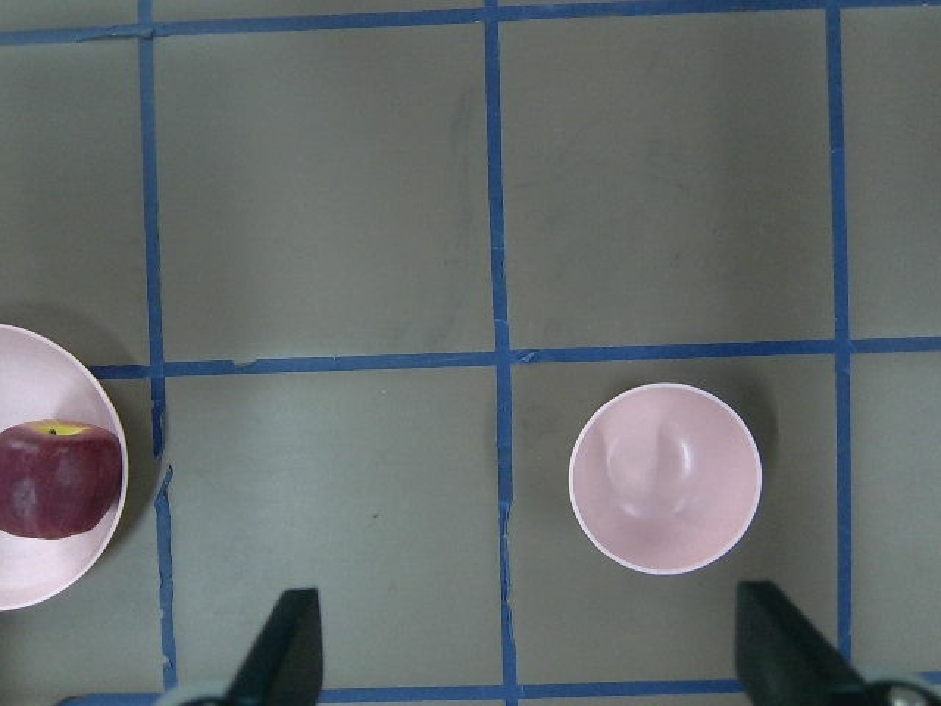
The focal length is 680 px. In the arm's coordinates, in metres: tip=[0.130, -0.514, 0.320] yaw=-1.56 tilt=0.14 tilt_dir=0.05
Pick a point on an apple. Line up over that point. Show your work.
Apple: pixel (61, 466)
Spot straight below the gripper: (498, 453)
Offset right in the picture ~ -0.263 m
Offset up in the picture ~ 0.006 m
Picture right, in the arm's axes = (cos(yaw), sin(yaw)) = (cos(-1.56), sin(-1.56)) = (0.011, -1.000)
Picture up, in the arm's axes = (-sin(yaw), cos(yaw)) = (1.000, 0.011)
Move = offset right * picture right + offset up * picture up = -0.263 * (0.011, -1.000) + 0.006 * (1.000, 0.011) = (0.003, 0.263) m
Target = tip + move = (0.130, -0.514) + (0.003, 0.263) = (0.133, -0.251) m
Length of the move = sqrt(0.003**2 + 0.263**2) = 0.263 m
Lined up before moving (within 0.02 m)? 0.263 >= 0.02, so no
